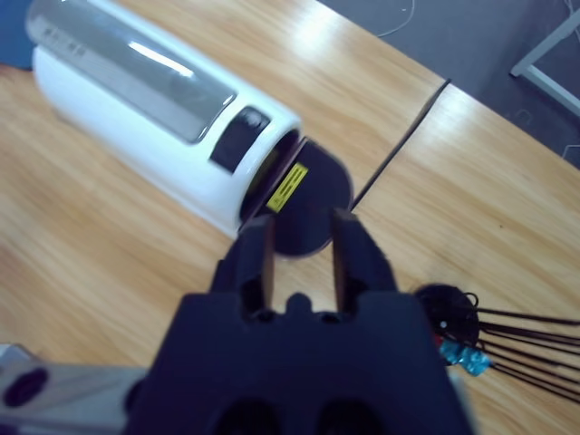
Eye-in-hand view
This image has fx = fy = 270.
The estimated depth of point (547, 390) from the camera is 15.0 in.
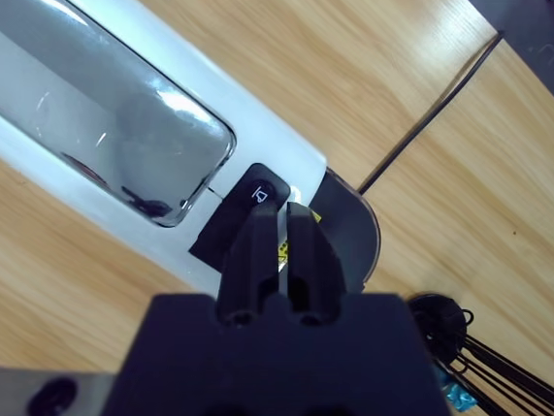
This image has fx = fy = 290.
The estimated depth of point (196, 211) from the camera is 4.7 in.
